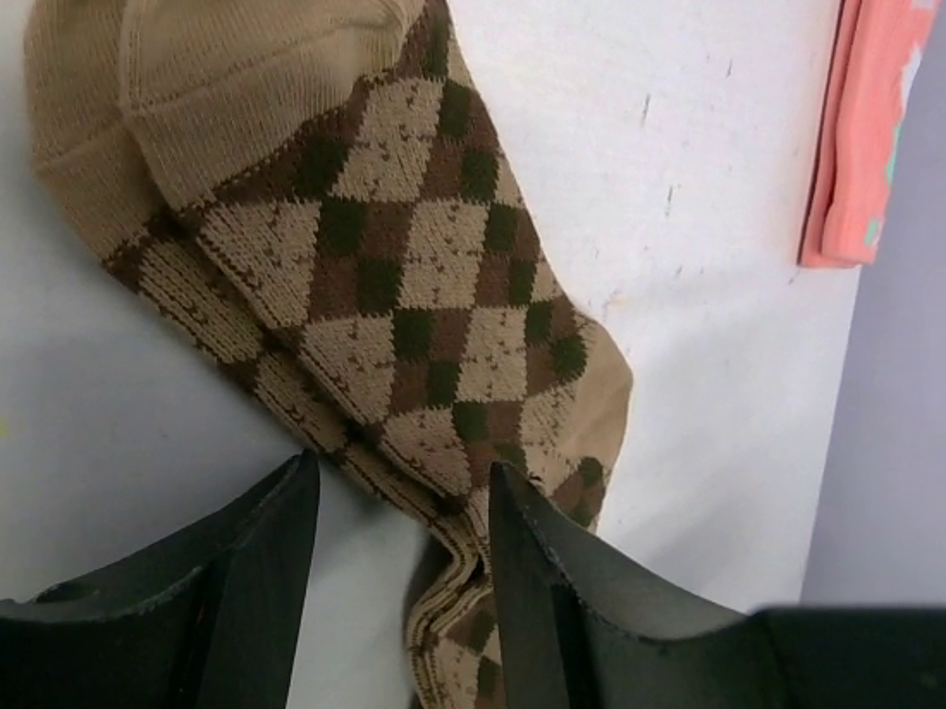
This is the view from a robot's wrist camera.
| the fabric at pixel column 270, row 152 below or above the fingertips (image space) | above |
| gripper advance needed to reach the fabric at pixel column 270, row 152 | 21 millimetres |
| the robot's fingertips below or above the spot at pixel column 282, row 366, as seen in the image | below |
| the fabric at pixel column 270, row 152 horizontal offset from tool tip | 21 millimetres to the left |
